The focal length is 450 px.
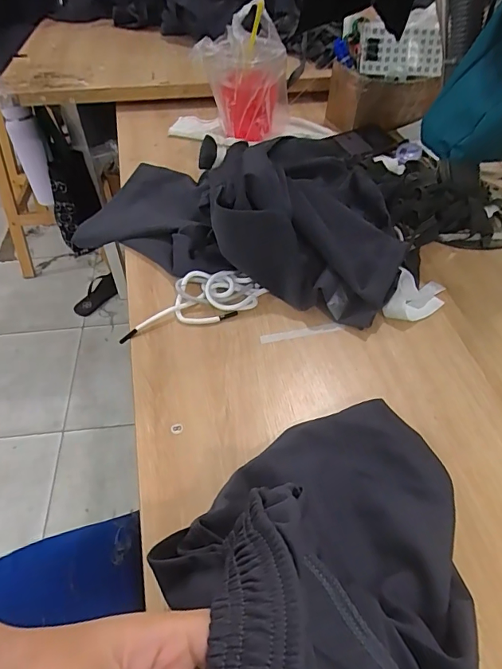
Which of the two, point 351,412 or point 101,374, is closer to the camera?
point 351,412

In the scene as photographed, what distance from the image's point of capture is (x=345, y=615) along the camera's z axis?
0.825ft

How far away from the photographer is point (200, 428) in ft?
1.407

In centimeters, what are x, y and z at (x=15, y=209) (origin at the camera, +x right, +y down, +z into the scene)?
(-81.9, -43.4, 155.2)

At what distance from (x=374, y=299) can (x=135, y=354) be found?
0.898 feet

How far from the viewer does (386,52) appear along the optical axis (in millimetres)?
741

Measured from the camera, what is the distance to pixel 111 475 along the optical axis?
119.5 centimetres

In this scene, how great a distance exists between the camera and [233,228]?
1.640ft

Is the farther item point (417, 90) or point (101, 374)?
point (101, 374)

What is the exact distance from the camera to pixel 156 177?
0.706m

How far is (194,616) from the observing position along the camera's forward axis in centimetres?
20.7

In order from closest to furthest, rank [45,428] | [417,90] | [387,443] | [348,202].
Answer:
[387,443], [348,202], [417,90], [45,428]

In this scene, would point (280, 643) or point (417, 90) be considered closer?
point (280, 643)

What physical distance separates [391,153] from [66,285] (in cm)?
131.6

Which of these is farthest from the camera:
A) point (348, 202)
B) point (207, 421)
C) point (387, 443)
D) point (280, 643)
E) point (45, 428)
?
point (45, 428)

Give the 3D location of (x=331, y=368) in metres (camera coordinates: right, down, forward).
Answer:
(0.085, 0.036, 0.476)

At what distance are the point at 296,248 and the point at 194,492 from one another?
28.5cm

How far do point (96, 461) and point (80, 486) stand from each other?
71mm

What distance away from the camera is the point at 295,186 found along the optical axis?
54.9 cm

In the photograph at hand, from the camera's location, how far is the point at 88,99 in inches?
34.55

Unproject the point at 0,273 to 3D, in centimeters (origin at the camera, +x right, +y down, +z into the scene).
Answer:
(-96.7, -23.5, 172.2)

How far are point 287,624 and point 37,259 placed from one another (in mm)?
1866

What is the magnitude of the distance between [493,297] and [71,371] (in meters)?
1.257
